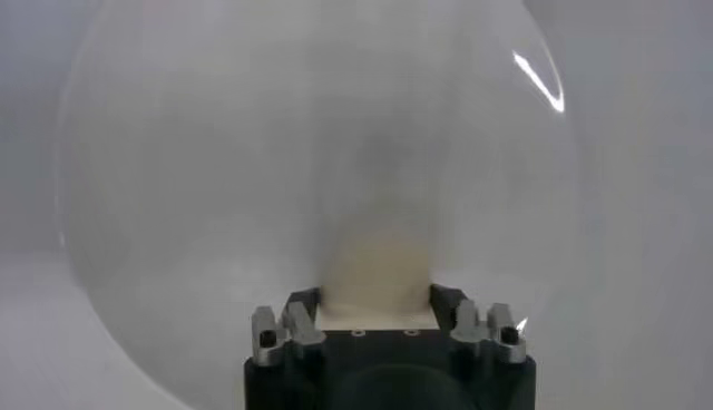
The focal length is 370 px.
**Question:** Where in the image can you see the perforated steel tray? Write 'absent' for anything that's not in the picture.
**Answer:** absent

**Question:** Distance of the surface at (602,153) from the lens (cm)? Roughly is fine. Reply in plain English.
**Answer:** Roughly 28 cm from the viewpoint.

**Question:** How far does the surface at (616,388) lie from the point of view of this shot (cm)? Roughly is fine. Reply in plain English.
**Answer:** 31 cm, roughly.

